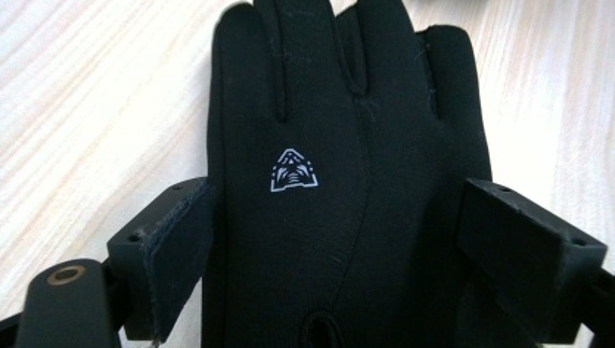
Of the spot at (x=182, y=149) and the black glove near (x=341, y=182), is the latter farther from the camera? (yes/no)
No

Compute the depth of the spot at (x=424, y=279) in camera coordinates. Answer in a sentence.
I'd estimate 9.7 centimetres.

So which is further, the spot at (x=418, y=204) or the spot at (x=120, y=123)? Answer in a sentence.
It would be the spot at (x=120, y=123).

